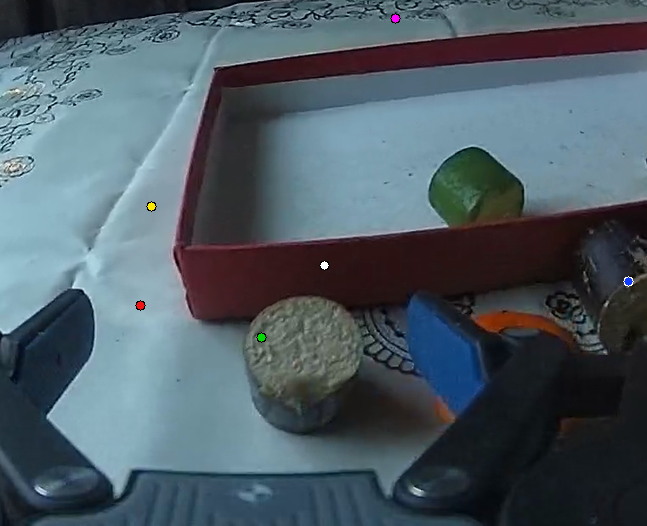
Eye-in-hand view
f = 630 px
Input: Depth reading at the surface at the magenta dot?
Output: The surface at the magenta dot lies at roughly 51.7 cm from the camera.
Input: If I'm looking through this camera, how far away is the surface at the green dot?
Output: In camera coordinates, the surface at the green dot has a depth of 18.6 cm.
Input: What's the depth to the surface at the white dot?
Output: The depth at the surface at the white dot is 21.7 cm.
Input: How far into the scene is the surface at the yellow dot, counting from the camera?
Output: The distance from the camera to the surface at the yellow dot is 30.4 cm.
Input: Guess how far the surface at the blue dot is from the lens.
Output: From the viewpoint of this photo, the surface at the blue dot is 18.9 cm away.
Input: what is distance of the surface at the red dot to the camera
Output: In camera coordinates, the surface at the red dot has a depth of 24.6 cm.
